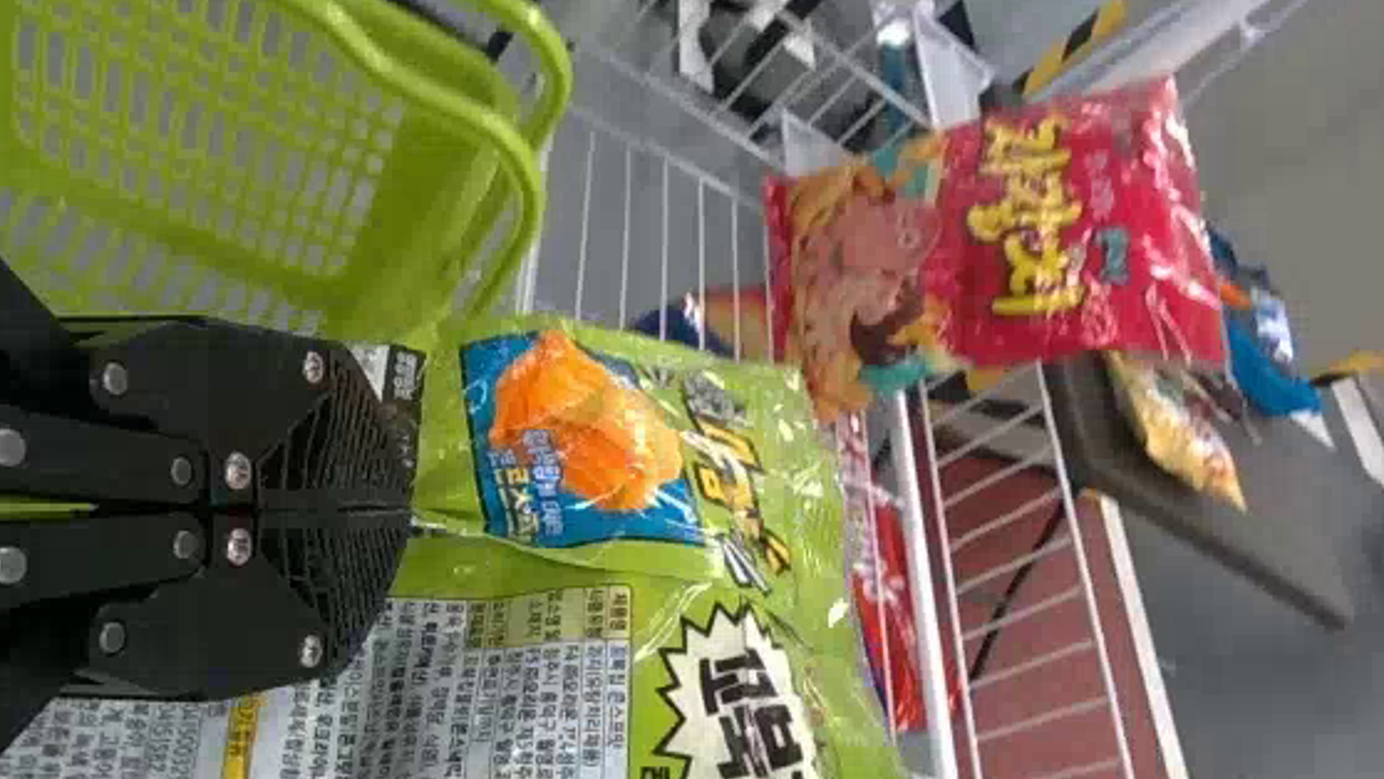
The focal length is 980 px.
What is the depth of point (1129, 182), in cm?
47.3
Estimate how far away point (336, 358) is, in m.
0.153
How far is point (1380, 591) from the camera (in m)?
4.171
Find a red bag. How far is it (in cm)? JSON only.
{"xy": [1030, 234], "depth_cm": 47.1}
